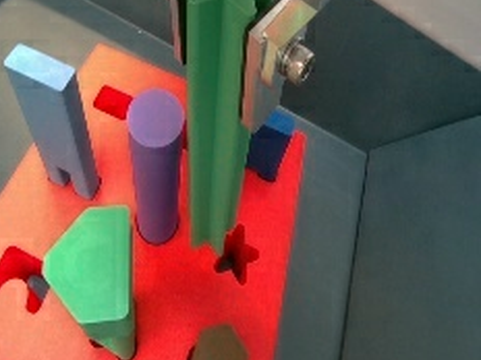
<question>How wide is the stubby green block at [90, 267], so I know how far to open the claw? A rough figure will do. Answer in a sentence.</question>
<answer>Side to side, the width of the stubby green block at [90, 267] is about 3 cm.</answer>
<question>Depth of the red board at [179, 294] from the viewer? A rough figure will do. Answer in a sentence.</question>
<answer>The distance between the camera and the red board at [179, 294] comes out to 24 cm.</answer>
<question>distance camera the star-shaped cut-out at [237, 255]
A rough figure will do. Answer in a sentence.</question>
<answer>Seen from the camera, the star-shaped cut-out at [237, 255] lies at a depth of 27 cm.</answer>
